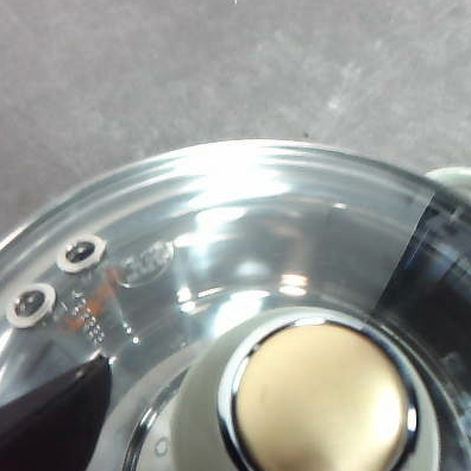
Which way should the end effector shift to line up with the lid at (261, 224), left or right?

For the lid at (261, 224), it's left.

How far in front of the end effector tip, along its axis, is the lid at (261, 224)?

Approximately 10.6 cm.

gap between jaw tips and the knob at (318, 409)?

1.5 cm, roughly.

